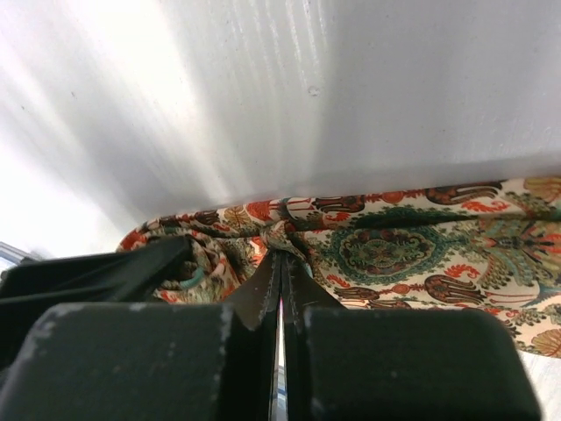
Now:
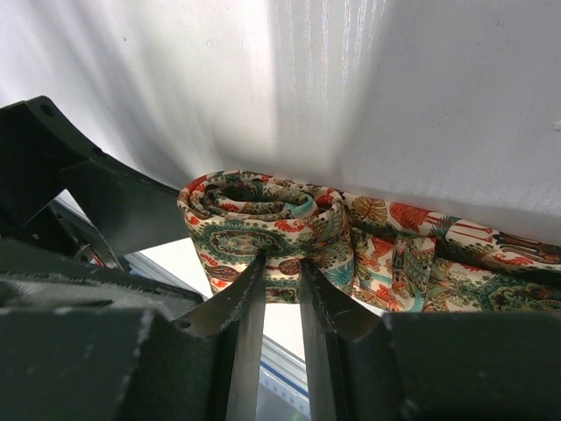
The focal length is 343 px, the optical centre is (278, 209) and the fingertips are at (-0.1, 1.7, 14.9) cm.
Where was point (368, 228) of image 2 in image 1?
[247, 232]
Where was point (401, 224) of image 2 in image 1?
[261, 219]
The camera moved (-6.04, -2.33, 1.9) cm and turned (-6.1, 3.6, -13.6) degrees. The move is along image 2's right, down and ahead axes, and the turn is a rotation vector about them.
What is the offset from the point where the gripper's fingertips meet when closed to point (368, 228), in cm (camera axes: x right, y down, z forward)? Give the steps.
In image 1: (247, 232)
Lens distortion: small
With the camera's turn undone = (247, 232) rotated by (6.1, -3.6, 13.6) degrees = (225, 185)
Shift in x = 225 - 368 = -143 px
Pixels from centre = 225 - 278 = -53 px
Depth = (focal length · move right - pixels from centre · move ahead) / shift = (343 · (-6.04) - (-53) · 1.9) / (-143) = (-2071.72 - (-100.7)) / (-143) = -1971.02 / (-143) = 13.8 cm
Right of the camera = (x - centre x) · depth / focal length = (368 - 278) · 13.8 / 343 = 3.6 cm
Down from the camera = (y - centre y) · depth / focal length = (228 - 209) · 13.8 / 343 = 0.8 cm
Offset = (right, down, depth) - fingertips = (3.6, 0.8, 13.8) - (-0.1, 1.7, 14.9) = (3.7, -0.9, -1.1) cm
Between the fingers? maybe
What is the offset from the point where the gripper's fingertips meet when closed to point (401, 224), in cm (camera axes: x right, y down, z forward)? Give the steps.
In image 1: (261, 219)
Lens distortion: small
With the camera's turn undone = (261, 219) rotated by (6.1, -3.6, 13.6) degrees = (242, 176)
Shift in x = 242 - 401 = -159 px
Pixels from centre = 242 - 278 = -36 px
Depth = (focal length · move right - pixels from centre · move ahead) / shift = (343 · (-6.04) - (-36) · 1.9) / (-159) = (-2071.72 - (-68.4)) / (-159) = -2003.32 / (-159) = 12.6 cm
Right of the camera = (x - centre x) · depth / focal length = (401 - 278) · 12.6 / 343 = 4.5 cm
Down from the camera = (y - centre y) · depth / focal length = (224 - 209) · 12.6 / 343 = 0.6 cm
Offset = (right, down, depth) - fingertips = (4.5, 0.6, 12.6) - (-0.1, 1.7, 14.9) = (4.6, -1.1, -2.3) cm
Between the fingers? no
